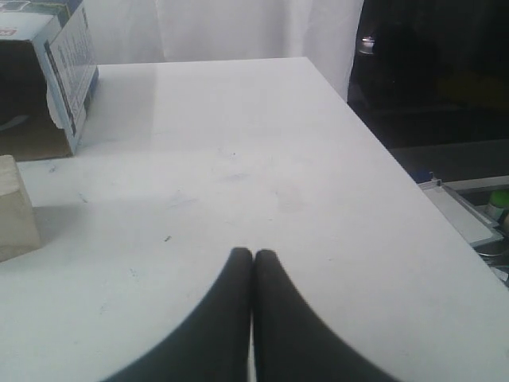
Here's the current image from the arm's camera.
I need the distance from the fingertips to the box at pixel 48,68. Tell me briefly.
14.5 in away.

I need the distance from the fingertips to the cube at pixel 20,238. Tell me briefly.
10.9 in away.

